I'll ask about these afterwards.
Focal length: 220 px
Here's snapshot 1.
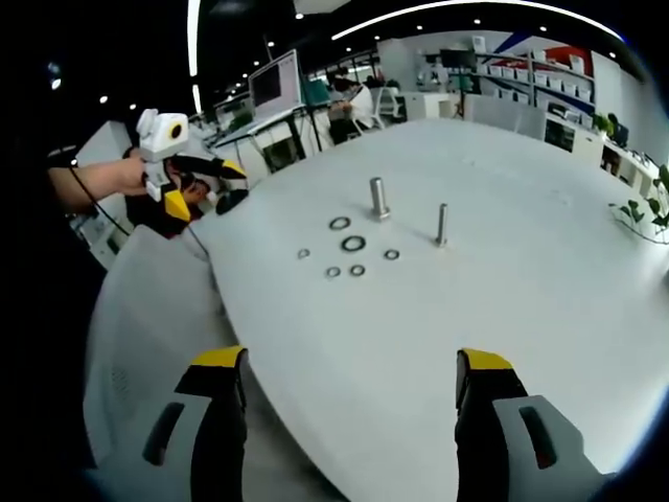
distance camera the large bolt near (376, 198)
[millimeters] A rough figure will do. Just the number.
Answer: 313
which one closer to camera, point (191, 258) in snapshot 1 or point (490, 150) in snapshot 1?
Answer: point (191, 258) in snapshot 1
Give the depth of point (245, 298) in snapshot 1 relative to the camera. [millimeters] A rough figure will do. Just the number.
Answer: 278
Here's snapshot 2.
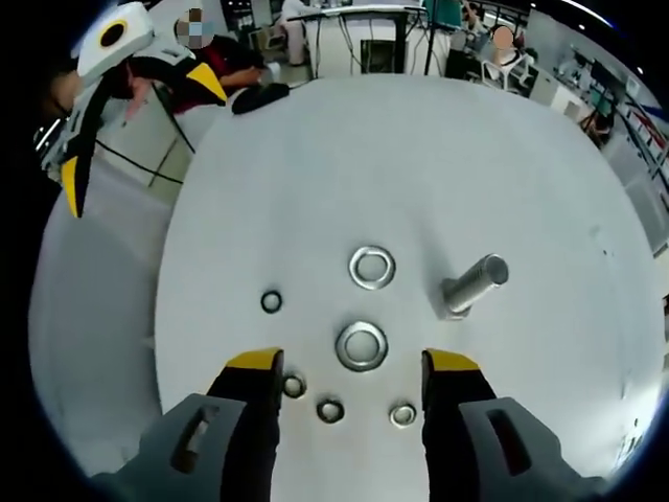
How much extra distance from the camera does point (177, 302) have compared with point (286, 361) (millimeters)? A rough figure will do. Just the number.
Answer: 23
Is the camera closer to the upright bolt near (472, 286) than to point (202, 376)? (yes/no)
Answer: Yes.
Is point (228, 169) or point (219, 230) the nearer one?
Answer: point (219, 230)
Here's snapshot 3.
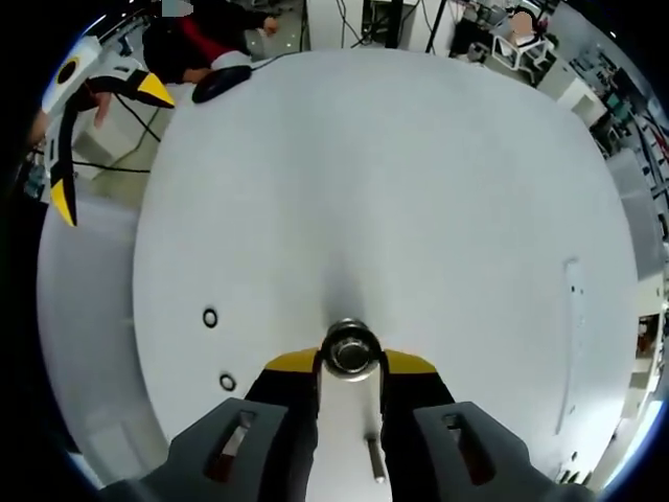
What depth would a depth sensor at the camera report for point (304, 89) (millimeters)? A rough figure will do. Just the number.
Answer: 243
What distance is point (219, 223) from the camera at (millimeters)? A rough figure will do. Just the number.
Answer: 201
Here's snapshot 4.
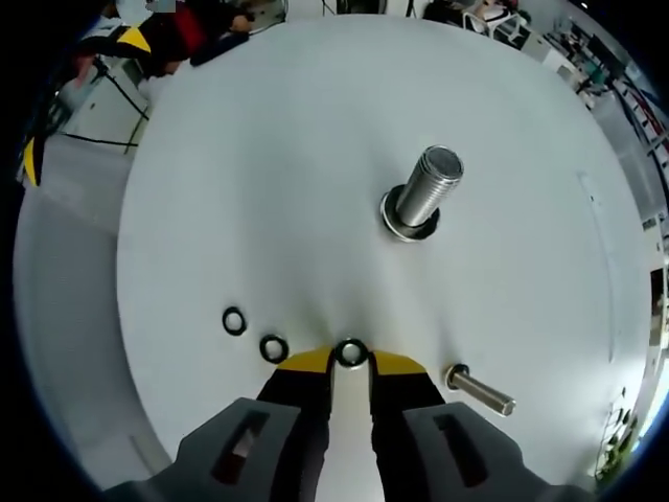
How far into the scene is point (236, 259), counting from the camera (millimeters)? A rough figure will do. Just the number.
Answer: 132
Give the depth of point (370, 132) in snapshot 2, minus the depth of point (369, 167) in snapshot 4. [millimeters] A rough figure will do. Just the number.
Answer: 97
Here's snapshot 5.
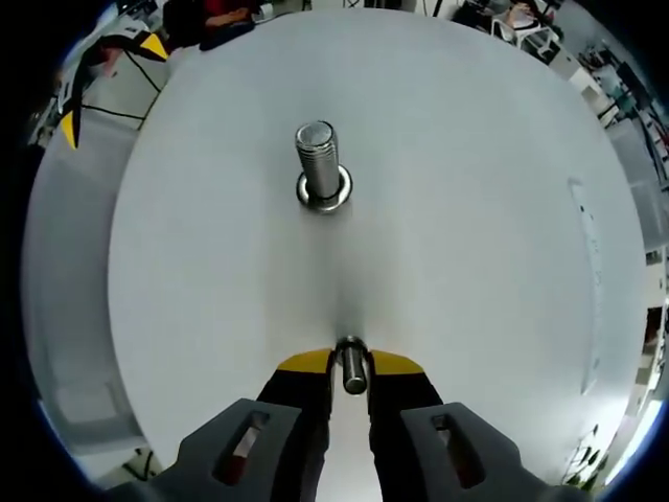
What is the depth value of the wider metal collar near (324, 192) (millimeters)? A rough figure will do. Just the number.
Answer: 126
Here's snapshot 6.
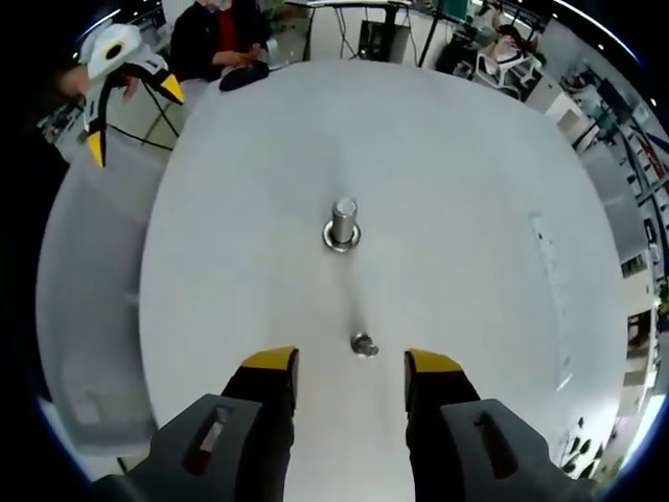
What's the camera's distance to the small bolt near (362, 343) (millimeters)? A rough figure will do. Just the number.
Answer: 193
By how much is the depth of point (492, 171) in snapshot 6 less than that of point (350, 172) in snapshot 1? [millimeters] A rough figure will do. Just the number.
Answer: 228
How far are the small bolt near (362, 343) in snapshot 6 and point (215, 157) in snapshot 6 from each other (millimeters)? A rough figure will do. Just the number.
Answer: 307
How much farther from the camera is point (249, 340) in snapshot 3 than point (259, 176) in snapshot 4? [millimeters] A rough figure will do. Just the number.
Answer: 31
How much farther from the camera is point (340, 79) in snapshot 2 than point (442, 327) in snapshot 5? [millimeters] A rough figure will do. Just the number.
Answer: 199
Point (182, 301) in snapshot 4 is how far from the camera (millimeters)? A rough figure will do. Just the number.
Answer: 127
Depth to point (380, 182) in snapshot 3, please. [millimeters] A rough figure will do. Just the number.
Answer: 208
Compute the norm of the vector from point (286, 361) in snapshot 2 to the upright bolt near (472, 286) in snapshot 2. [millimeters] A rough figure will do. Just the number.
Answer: 128
